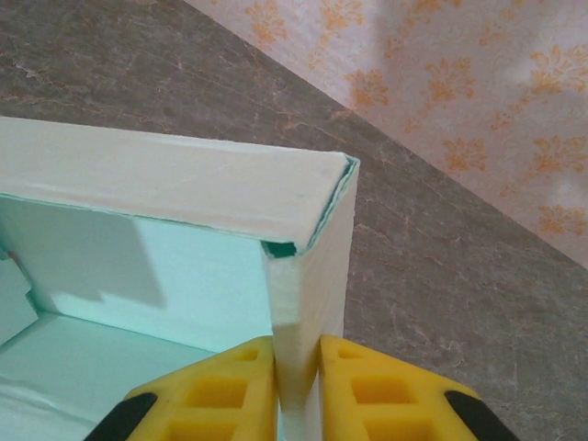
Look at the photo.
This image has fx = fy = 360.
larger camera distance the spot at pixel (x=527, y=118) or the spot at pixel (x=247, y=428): The spot at pixel (x=527, y=118)
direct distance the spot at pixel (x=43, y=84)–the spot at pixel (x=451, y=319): 44.0 centimetres
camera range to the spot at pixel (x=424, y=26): 35.7 centimetres
